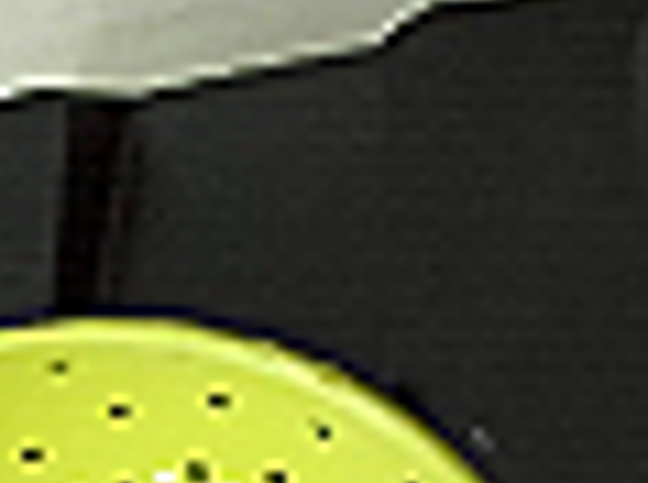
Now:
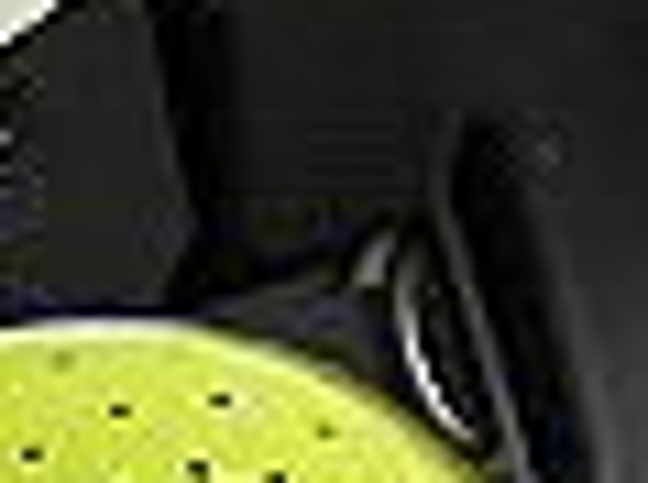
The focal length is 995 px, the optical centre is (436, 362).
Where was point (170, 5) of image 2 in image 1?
[91, 140]
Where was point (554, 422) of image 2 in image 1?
out of view
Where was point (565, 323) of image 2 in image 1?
out of view
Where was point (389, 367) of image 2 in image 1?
out of view
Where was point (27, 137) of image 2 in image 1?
out of view
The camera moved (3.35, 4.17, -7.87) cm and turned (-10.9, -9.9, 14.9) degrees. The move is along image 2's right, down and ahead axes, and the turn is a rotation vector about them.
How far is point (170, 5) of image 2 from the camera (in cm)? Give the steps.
Same point in image 1: (91, 140)
Lens distortion: small
Without the rotation = (91, 140) rotated by (10.9, 9.9, -14.9) degrees = (191, 26)
Shift in x = 191 - 170 = 21 px
Pixels from centre = 191 - 436 = -245 px
Depth = (focal length · move right - pixels from centre · move ahead) / shift = (995 · 3.35 - (-245) · (-7.87)) / 21 = (3333.25 - 1928.15) / 21 = 1405.1 / 21 = 66.9 cm
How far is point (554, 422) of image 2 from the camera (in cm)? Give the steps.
Same point in image 1: out of view, so can't triangulate
Depth by eye ≈ 48.3 cm
